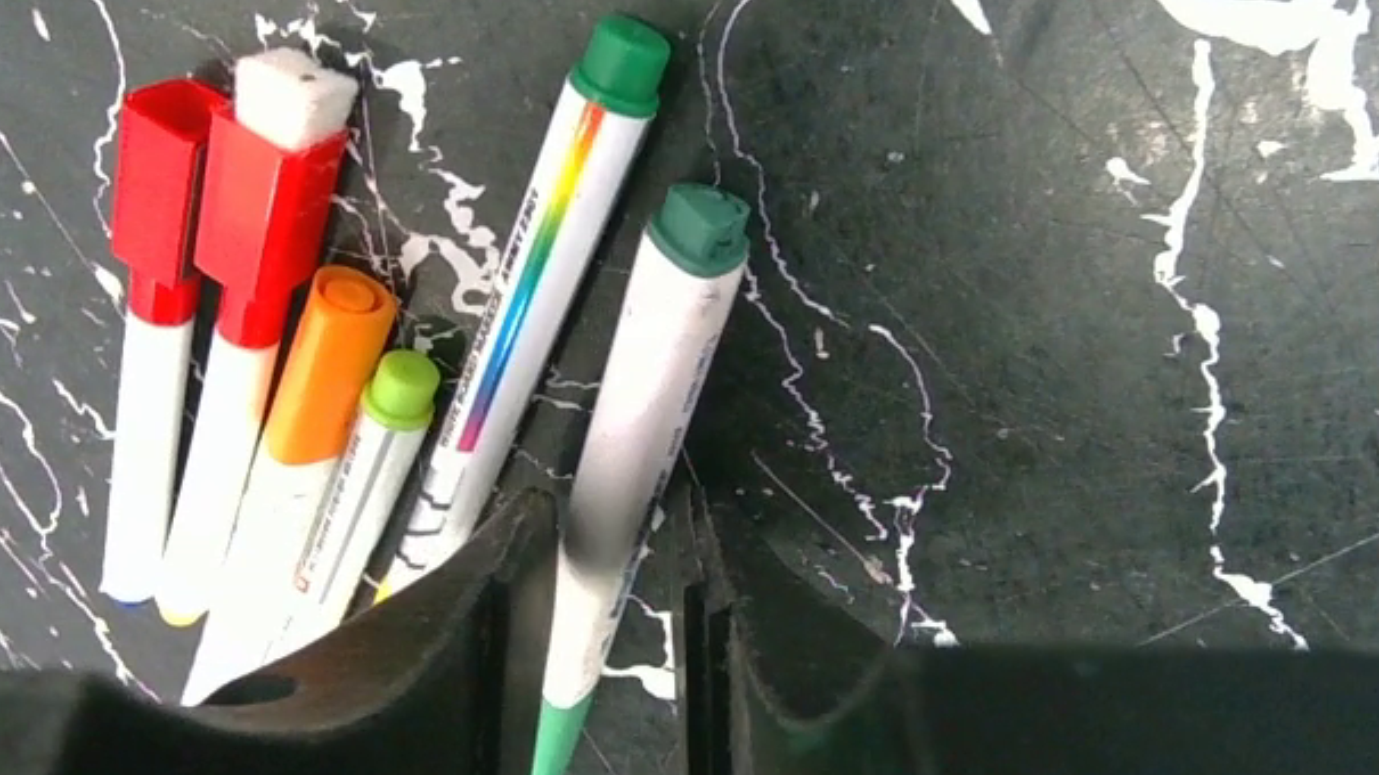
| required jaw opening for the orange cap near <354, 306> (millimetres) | 11 |
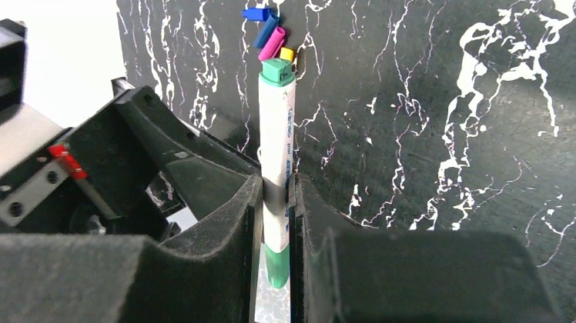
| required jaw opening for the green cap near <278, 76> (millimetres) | 12 |
